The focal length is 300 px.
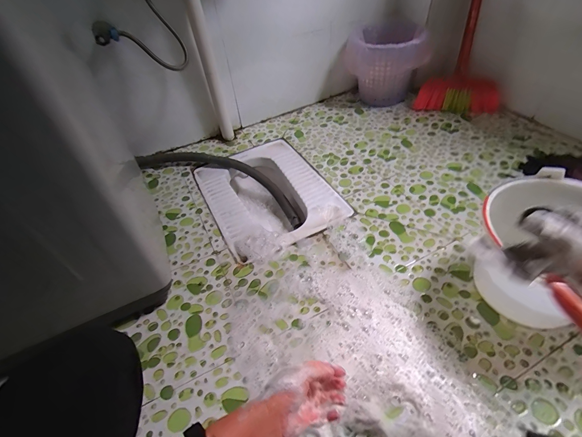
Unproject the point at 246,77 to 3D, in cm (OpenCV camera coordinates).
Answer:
(-17.8, -56.5, 119.9)

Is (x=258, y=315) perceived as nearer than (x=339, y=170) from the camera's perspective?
Yes

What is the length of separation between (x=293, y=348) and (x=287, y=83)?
109.2 cm

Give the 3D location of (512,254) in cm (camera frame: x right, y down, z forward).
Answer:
(30.7, 5.0, 41.4)

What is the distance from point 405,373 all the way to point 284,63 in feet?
3.94

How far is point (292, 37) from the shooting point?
122.9 centimetres

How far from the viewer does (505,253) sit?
1.374 ft

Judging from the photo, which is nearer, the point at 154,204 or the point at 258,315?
the point at 258,315

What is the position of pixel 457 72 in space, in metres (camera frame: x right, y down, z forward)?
(0.650, -0.569, 1.162)

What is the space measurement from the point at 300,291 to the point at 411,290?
0.27 meters

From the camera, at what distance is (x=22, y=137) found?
0.40m

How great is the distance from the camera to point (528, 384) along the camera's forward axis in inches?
22.27

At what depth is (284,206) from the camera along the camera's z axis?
1.05 m

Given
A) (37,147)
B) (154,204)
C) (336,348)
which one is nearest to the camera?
(37,147)

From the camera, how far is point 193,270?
2.636ft

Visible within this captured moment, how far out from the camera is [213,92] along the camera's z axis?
1.16 meters

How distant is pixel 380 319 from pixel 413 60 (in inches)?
40.02

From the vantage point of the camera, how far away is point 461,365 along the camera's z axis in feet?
1.95

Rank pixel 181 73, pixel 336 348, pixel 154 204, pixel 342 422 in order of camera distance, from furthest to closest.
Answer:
pixel 181 73
pixel 154 204
pixel 336 348
pixel 342 422

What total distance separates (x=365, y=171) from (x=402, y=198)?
0.560 feet

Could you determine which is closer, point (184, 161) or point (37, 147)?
point (37, 147)

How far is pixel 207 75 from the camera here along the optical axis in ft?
3.62

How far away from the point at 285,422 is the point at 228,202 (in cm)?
70.6
